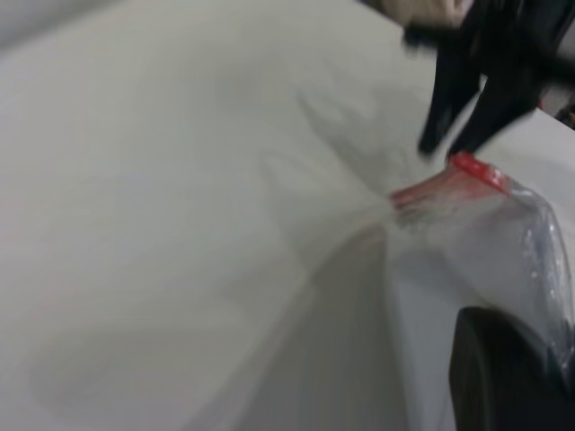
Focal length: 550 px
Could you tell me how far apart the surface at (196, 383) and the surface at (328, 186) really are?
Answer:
roughly 19cm
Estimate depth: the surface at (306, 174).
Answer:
roughly 39cm
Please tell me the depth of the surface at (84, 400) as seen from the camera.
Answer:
roughly 21cm
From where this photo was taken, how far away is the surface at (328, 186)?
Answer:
roughly 39cm
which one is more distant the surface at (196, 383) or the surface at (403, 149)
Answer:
the surface at (403, 149)
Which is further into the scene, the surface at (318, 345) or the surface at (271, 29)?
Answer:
the surface at (271, 29)
